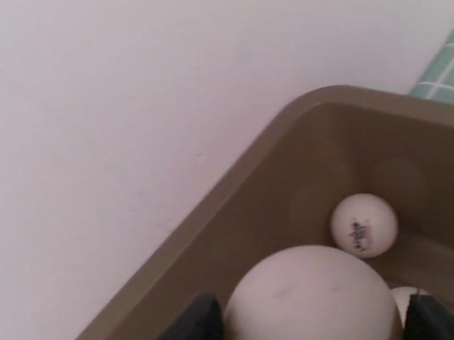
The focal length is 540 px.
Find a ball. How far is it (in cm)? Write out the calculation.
Position in the image: (364, 220)
Edge pixels: (340, 202), (387, 249)
Size in the image = √((387 - 340)² + (249 - 202)²) = 66 px
True size ≈ 4.1 cm
Distance from the camera = focal length × true size / size in the image = 540 × 4.1 / 66 = 33.5 cm
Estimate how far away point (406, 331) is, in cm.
11.2
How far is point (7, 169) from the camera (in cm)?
21.0
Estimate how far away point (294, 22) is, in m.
0.315
